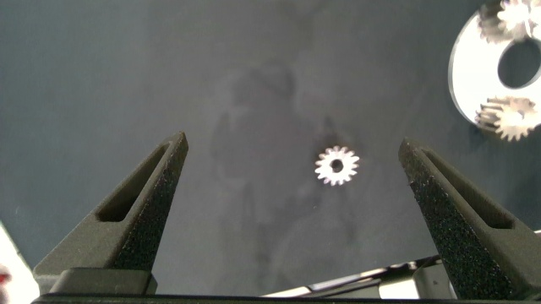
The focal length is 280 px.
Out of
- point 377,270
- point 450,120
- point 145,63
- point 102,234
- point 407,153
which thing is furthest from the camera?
point 377,270

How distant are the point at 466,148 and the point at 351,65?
0.162m

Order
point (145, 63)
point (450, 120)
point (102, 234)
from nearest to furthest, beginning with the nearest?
point (102, 234) < point (145, 63) < point (450, 120)

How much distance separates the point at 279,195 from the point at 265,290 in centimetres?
13.5

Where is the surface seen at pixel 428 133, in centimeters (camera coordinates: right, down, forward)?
(17.3, -1.9, 29.7)

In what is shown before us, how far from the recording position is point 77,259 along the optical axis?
0.064 metres

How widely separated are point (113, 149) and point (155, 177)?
24.2 cm

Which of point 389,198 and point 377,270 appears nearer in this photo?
point 389,198

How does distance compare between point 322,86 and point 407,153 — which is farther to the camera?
point 322,86

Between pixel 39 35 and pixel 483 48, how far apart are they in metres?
0.434

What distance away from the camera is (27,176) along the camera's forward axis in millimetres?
302

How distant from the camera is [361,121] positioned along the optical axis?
0.959 ft

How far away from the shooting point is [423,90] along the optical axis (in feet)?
0.933

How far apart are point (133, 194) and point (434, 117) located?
1.000 ft

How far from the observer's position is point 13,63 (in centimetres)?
26.9

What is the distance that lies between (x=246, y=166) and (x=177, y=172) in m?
0.194

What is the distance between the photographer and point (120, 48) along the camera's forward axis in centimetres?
26.7

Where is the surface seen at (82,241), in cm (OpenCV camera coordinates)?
(-4.8, 2.3, 6.9)

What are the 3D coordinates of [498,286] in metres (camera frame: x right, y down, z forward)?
(0.057, 0.034, 0.068)

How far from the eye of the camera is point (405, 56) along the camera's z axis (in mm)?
275

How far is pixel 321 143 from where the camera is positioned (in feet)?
0.979

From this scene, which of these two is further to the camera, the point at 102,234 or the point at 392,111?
the point at 392,111

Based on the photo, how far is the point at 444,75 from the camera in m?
0.280
